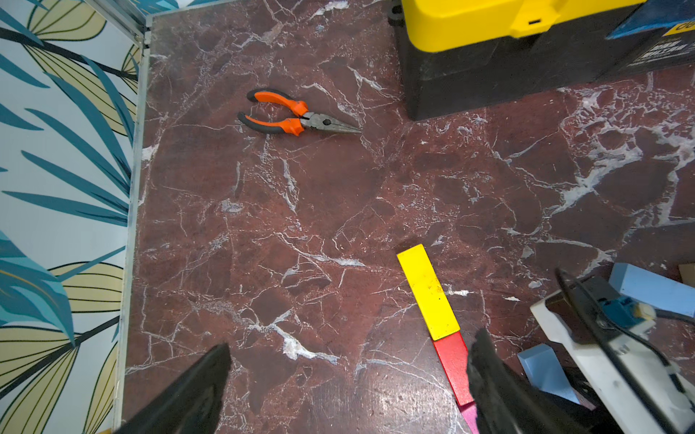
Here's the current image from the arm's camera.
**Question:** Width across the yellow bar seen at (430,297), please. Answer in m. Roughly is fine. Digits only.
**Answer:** 0.03

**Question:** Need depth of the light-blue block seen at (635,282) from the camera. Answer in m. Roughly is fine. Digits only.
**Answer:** 0.23

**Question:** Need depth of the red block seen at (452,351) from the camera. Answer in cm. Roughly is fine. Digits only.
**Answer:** 25

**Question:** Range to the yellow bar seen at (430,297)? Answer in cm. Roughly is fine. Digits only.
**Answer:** 26

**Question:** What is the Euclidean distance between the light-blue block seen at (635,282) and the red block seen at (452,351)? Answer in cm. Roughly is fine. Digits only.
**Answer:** 18

